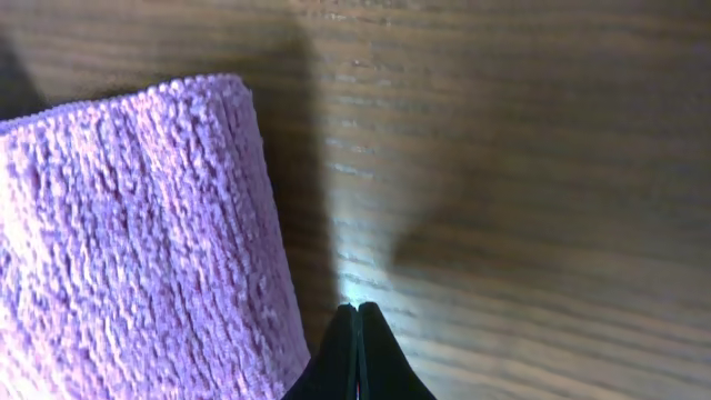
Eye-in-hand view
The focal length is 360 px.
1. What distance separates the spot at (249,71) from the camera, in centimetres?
12
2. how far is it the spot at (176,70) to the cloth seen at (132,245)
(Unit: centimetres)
6
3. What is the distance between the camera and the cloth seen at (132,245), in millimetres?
101
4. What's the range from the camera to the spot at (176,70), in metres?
0.12
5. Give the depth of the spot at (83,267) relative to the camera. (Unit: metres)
0.10
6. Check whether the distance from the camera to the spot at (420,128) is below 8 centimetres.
No
